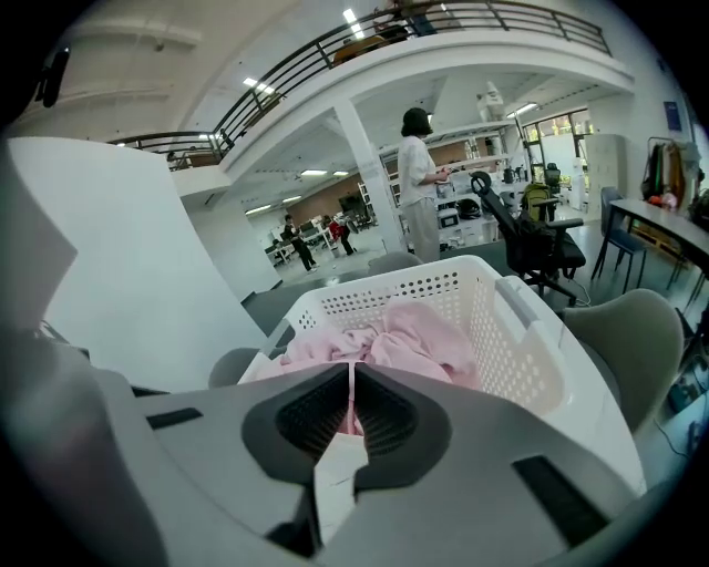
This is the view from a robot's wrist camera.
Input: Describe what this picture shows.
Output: A gripper reaches toward crumpled pink fabric in a white basket, with people, chairs and shelves in a large two-level workspace behind it.
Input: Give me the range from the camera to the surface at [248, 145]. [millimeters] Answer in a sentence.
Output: The camera sees the surface at [248, 145] at a depth of 2025 millimetres.
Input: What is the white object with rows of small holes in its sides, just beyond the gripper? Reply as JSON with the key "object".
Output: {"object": "basket"}
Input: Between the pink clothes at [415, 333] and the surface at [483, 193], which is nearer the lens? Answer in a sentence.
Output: Of the surface at [483, 193] and the pink clothes at [415, 333], the camera is closer to the pink clothes at [415, 333].
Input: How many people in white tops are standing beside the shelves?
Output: There is one person in a white top beside the shelves.
